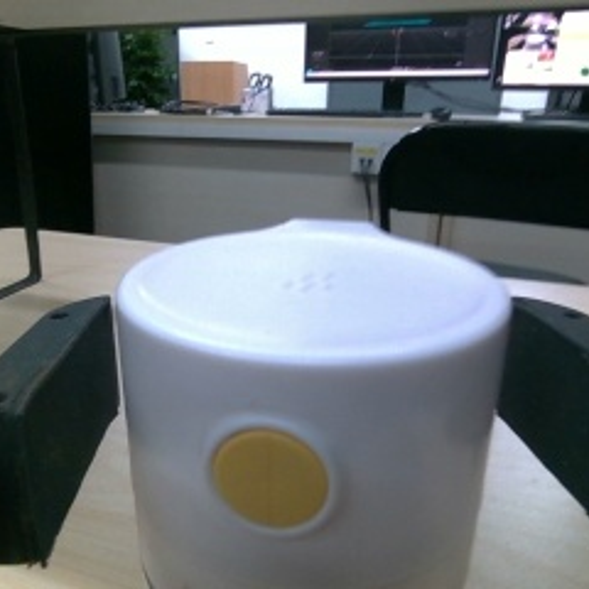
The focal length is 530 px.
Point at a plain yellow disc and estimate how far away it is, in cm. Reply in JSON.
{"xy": [268, 477], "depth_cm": 6.3}
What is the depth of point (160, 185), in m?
1.777
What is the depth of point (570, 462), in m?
0.083
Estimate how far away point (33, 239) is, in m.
0.520
